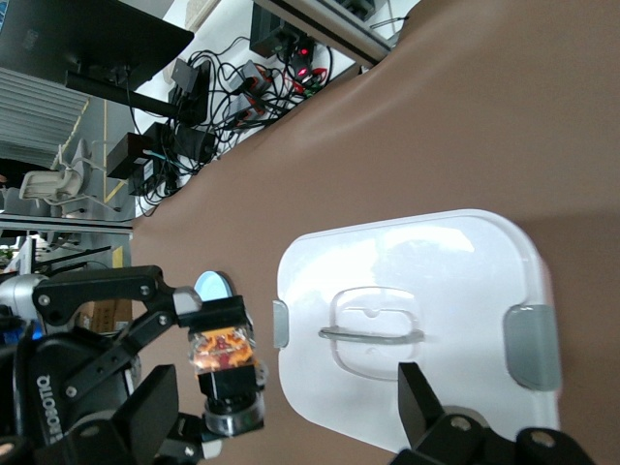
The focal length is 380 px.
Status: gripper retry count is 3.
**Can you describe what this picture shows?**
Robot arm parts are near a white lidded box with a grey handle on a brown surface, with tangled cables, a monitor and an office chair in the background.

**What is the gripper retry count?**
3

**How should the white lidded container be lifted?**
By the handle on top, keeping it level

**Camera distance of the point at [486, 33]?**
490 millimeters

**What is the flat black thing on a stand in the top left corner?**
A monitor

